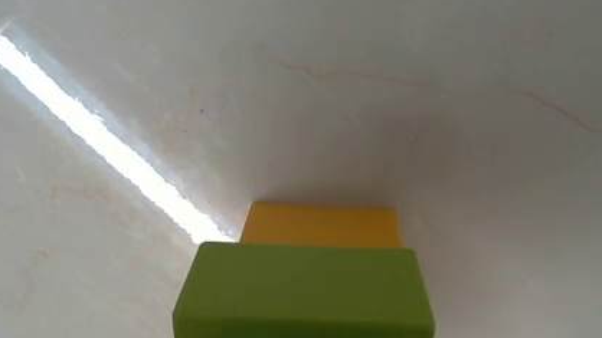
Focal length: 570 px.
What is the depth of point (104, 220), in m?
0.130
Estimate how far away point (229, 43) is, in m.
0.109
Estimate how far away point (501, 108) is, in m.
0.111
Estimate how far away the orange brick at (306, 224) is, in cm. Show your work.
Actual size ~ 3.2 cm
Opposite edges: (246, 222), (400, 228)
Size in the image = sqrt((400 - 246)**2 + (228 - 222)**2) = 154 px
Depth = focal length * actual size / size in the image = 570 * 3.2 / 154 = 11.8 cm
